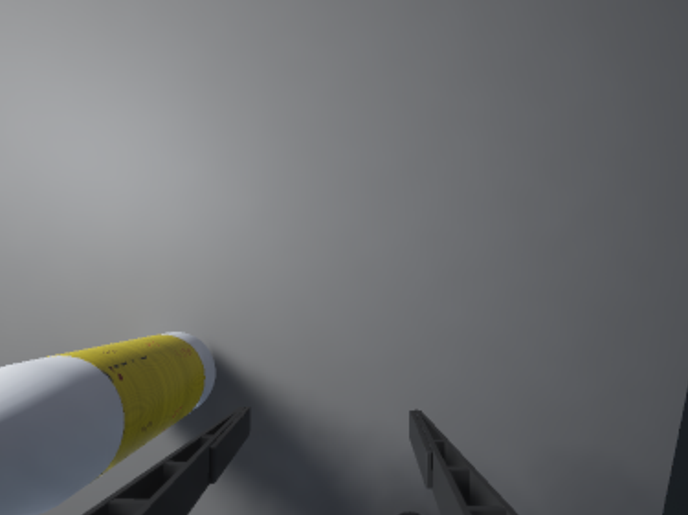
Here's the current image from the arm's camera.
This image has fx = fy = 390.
- Now find how far the spot at <532, 449> is from the bottle seen at <33, 437>.
[A] 0.222 m [B] 0.488 m [C] 0.329 m
- [A]
- Which is at a greater distance from the camera, the bottle seen at <33, 437> or the spot at <193, 361>?
[A] the bottle seen at <33, 437> [B] the spot at <193, 361>
- [B]
- what's the real distance the spot at <591, 169> to the spot at <248, 475>
[A] 0.152 m [B] 0.261 m [C] 0.051 m [D] 0.088 m
- [B]
- What's the z-distance of the spot at <560, 90> from the camera?
[A] 0.067 m [B] 0.123 m [C] 0.415 m [D] 0.226 m
- [D]
